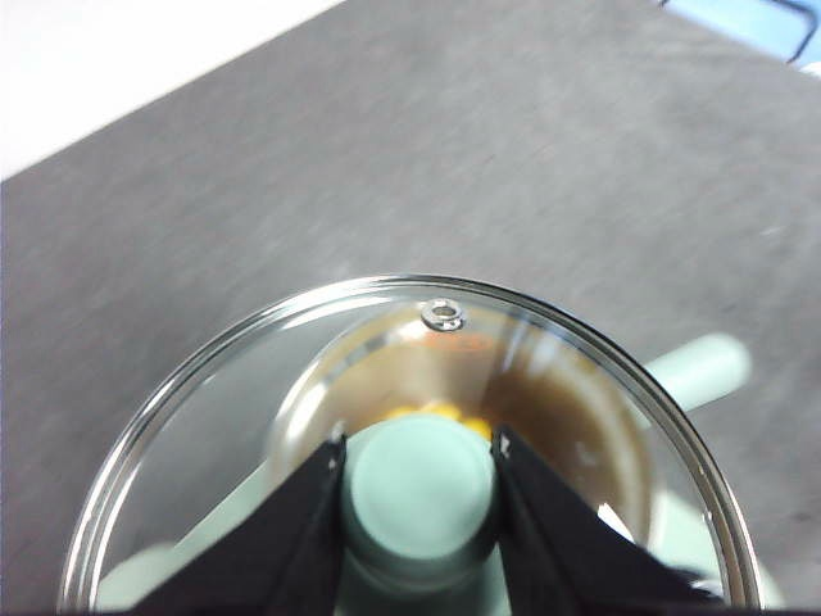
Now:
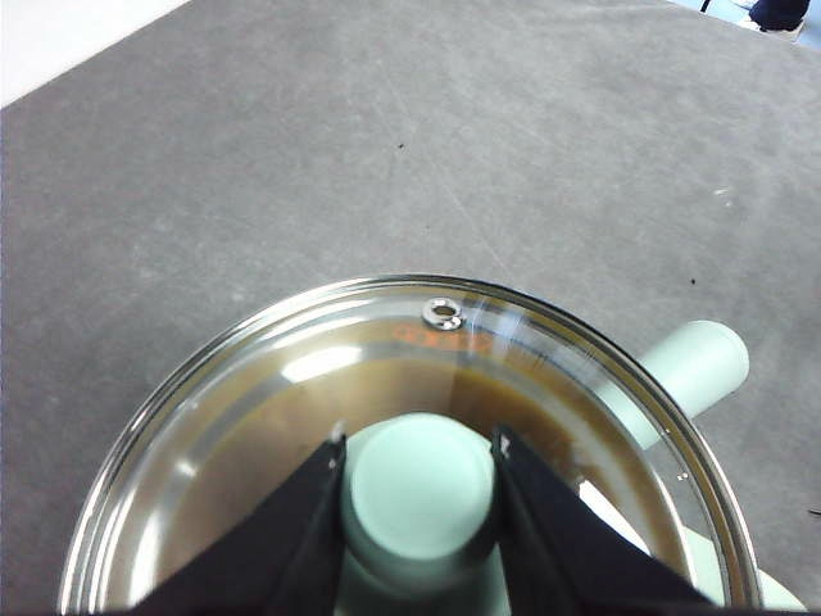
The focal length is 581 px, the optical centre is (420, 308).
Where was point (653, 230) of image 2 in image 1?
[702, 258]
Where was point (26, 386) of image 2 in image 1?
[180, 320]
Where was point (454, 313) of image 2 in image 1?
moved
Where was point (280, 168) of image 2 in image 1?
[385, 168]
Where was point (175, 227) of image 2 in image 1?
[298, 209]
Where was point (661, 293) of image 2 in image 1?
[699, 314]
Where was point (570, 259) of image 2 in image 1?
[623, 275]
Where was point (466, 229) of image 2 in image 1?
[536, 238]
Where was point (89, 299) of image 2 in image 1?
[229, 259]
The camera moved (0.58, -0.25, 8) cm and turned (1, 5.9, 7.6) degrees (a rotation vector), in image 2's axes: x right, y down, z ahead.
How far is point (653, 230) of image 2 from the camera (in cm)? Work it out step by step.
Match in image 1: (702, 258)
Lens distortion: small
Corrected for the turn = (702, 258) rotated by (-1, -5.9, -7.6) degrees = (623, 239)
Disparity in x = 623 - 653 = -30 px
Pixels from centre = 623 - 420 = 203 px
Depth = (focal length × move right - pixels from centre × move ahead) / disparity = (581 × 0.58 - 203 × 8) / (-30) = (336.98 - 1624) / (-30) = -1287.02 / (-30) = 42.9 cm
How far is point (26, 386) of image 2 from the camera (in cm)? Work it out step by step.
Match in image 1: (180, 320)
Lens distortion: small
Corrected for the turn = (180, 320) rotated by (-1, -5.9, -7.6) degrees = (111, 368)
Disparity in x = 111 - 26 = 85 px
Pixels from centre = 111 - 420 = -309 px
Depth = (focal length × move right - pixels from centre × move ahead) / disparity = (581 × 0.58 - (-309) × 8) / 85 = (336.98 - (-2472)) / 85 = 2808.98 / 85 = 33.0 cm
